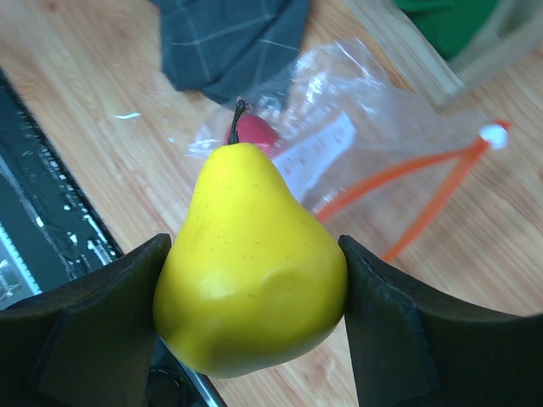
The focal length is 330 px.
Operator: If you covered the half of the photo that doesn't show the part of the bag at pixel 361,150, which half would stay visible, right or left? Return JSON.
Robot: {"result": "right"}
Operator: Suppose the bag at pixel 361,150 gets bumped leftward in the photo. Does that move it toward the centre? Return JSON.
Robot: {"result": "yes"}
